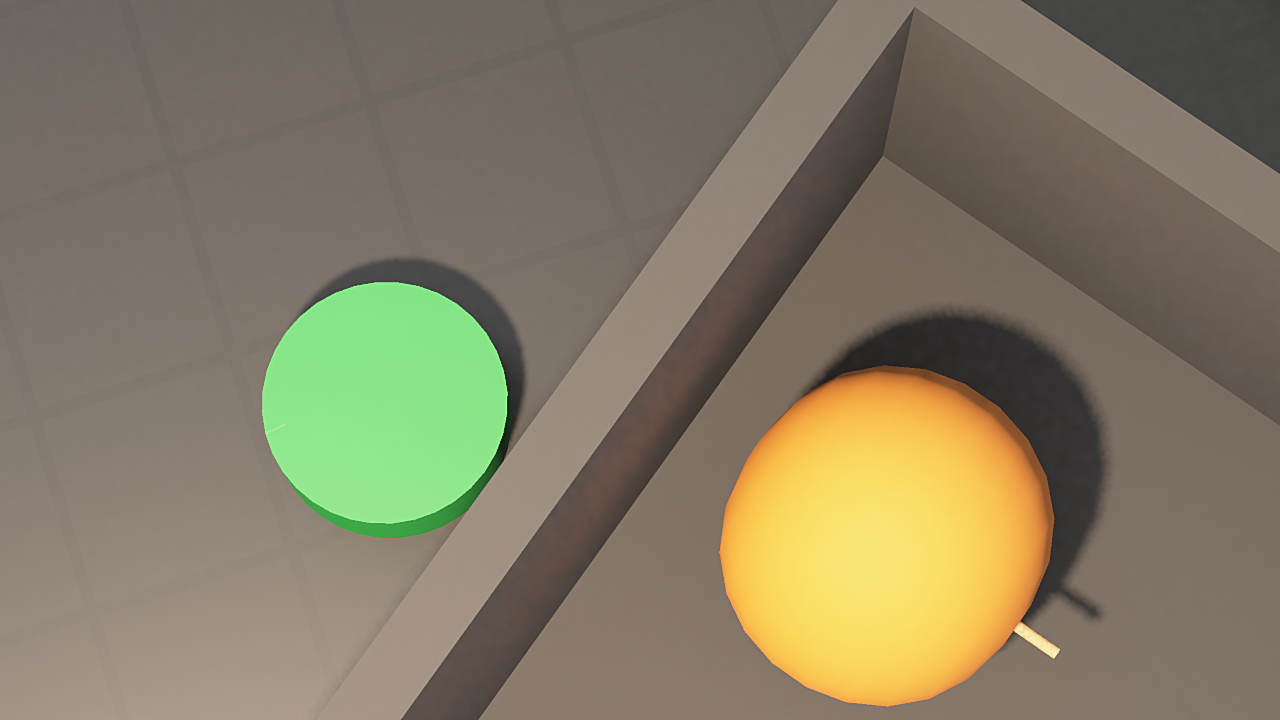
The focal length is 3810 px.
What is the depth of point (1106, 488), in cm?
83.8
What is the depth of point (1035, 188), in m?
0.797
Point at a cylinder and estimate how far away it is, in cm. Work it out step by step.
Location: (387, 409)
Edge pixels: (282, 470), (494, 349)
Size in pixels = √((494 − 282)² + (470 − 349)²) = 244 px
True size ≈ 5.3 cm
Distance from the camera = focal length × true size ÷ size in pixels = 3810 × 5.3 ÷ 244 = 82.8 cm
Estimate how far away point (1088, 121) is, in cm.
73.4
